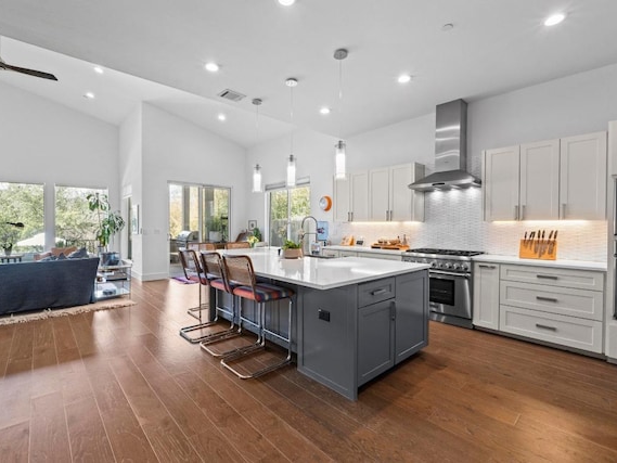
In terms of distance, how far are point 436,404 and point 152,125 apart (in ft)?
24.0

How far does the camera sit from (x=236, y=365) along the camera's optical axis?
268 centimetres

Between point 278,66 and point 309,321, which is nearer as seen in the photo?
point 309,321

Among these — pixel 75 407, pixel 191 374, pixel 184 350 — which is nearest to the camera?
pixel 75 407

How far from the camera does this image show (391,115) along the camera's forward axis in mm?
4609

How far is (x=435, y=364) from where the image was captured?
8.97 feet

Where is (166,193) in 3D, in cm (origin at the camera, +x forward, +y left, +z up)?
(709, 328, 88)

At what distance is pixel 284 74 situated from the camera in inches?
130

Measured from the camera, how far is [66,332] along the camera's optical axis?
136 inches

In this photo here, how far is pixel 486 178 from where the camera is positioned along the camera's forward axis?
150 inches

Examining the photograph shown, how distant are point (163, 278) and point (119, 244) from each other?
89.2 inches

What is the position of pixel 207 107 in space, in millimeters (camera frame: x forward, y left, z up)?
(6609, 2170, 2657)

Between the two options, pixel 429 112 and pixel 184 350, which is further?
pixel 429 112

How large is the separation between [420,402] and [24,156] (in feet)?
30.2

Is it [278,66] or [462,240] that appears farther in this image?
[462,240]

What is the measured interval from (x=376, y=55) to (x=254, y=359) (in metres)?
3.06

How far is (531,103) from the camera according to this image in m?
3.70

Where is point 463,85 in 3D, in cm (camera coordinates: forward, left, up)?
(360, -180, 170)

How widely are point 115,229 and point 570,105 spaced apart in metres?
8.84

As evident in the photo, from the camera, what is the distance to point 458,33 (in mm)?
2588

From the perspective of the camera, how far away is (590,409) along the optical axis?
2086 millimetres

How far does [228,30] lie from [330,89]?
4.78ft

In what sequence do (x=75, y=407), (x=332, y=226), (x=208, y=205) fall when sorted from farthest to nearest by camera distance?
1. (x=208, y=205)
2. (x=332, y=226)
3. (x=75, y=407)
